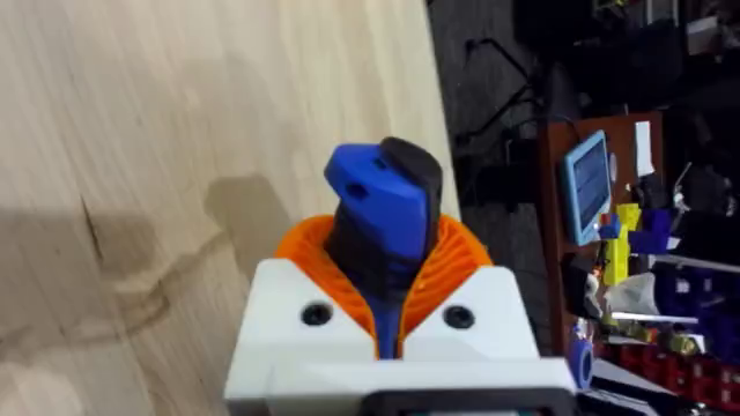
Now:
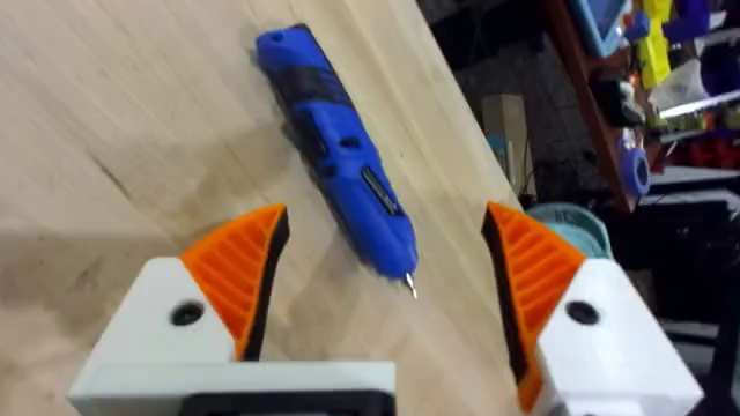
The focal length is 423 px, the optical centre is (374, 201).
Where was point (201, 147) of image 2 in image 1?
[150, 112]
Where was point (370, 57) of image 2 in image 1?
[307, 86]
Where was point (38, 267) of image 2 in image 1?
out of view
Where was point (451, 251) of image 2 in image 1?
hidden
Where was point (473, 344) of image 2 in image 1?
hidden
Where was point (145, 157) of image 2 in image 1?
[100, 106]
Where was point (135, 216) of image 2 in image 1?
[79, 150]
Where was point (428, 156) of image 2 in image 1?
hidden
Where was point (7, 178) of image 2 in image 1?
out of view
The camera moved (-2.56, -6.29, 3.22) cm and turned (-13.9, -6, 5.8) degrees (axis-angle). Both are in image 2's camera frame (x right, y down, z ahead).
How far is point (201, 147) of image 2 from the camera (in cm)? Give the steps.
In image 1: (150, 112)
Lens distortion: small
With the camera's turn undone = (150, 112) rotated by (13.9, 6, -5.8) degrees = (176, 27)
Disparity in y = 27 - 147 = -120 px
Pixels from centre = 27 - 201 = -174 px
Depth = (focal length * move down - pixels from centre * move ahead) / disparity = (423 * (-6.29) - (-174) * 3.22) / (-120) = (-2660.67 - (-560.28)) / (-120) = -2100.39 / (-120) = 17.5 cm
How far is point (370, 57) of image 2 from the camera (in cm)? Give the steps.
In image 1: (307, 86)
Lens distortion: small
With the camera's turn undone = (307, 86) rotated by (13.9, 6, -5.8) degrees = (330, -26)
Disparity in y = -26 - 57 = -83 px
Pixels from centre = -26 - 201 = -227 px
Depth = (focal length * move down - pixels from centre * move ahead) / disparity = (423 * (-6.29) - (-227) * 3.22) / (-83) = (-2660.67 - (-730.94)) / (-83) = -1929.73 / (-83) = 23.2 cm
